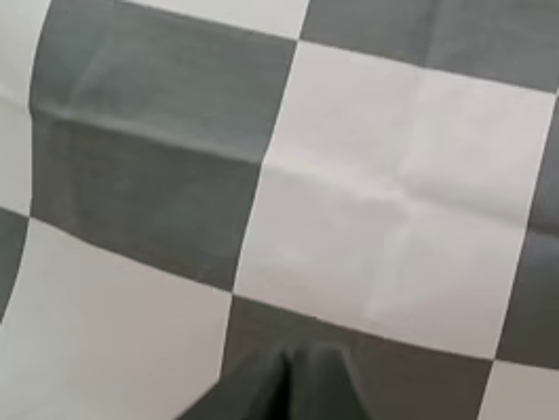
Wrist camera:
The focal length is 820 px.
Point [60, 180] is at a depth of 53.9 centimeters.
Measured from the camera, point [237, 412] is 9.5 centimeters away.
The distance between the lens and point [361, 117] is 47.5 centimeters.
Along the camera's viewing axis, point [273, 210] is 48.6 centimeters out.
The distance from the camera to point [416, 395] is 47.9 centimeters.
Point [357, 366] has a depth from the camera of 48.2 centimeters.
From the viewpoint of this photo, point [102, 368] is 53.9 centimeters away.
